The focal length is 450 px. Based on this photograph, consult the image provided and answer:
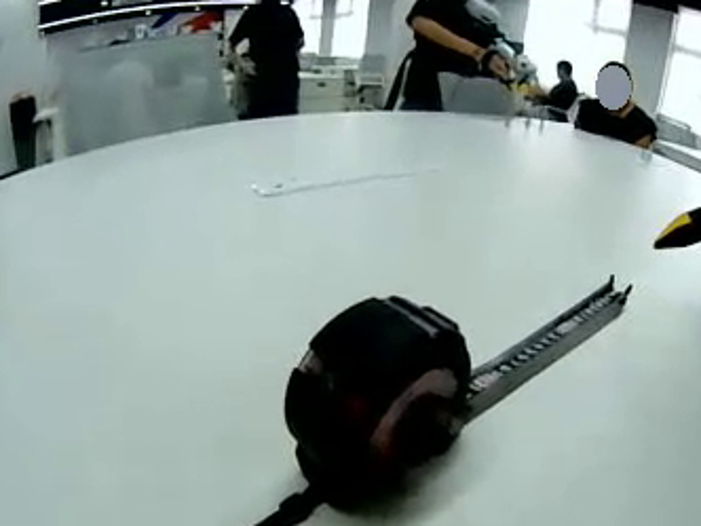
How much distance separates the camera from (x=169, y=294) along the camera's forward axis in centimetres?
34.8

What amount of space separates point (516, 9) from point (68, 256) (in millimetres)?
6776

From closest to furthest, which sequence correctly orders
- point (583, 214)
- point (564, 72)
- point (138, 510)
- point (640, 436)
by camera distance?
point (138, 510)
point (640, 436)
point (583, 214)
point (564, 72)

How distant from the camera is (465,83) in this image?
157.6cm

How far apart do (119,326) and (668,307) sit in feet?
1.64

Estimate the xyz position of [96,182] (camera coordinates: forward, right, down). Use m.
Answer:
(0.667, -0.429, -0.153)

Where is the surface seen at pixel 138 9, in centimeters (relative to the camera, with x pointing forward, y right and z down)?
(515.4, -307.2, -373.9)

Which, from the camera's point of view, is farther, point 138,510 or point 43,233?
point 43,233

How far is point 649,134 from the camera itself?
1934 millimetres

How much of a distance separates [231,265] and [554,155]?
928mm

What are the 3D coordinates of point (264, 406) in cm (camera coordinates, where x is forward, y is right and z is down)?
(24.2, -5.0, 7.9)

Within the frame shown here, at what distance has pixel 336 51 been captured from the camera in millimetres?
6130

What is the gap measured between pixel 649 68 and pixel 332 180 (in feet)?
18.57

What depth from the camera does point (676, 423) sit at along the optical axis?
0.747 feet

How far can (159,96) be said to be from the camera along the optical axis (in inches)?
41.92

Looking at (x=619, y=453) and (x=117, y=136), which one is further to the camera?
(x=117, y=136)

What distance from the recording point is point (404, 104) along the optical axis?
66.12 inches

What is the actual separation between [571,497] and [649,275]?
0.36 m

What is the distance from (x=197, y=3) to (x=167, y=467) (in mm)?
6951

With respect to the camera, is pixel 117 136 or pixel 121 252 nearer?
pixel 121 252

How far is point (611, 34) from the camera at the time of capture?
4.55m

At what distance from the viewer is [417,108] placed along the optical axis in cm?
165.7

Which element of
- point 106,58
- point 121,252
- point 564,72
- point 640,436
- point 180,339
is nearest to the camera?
point 640,436
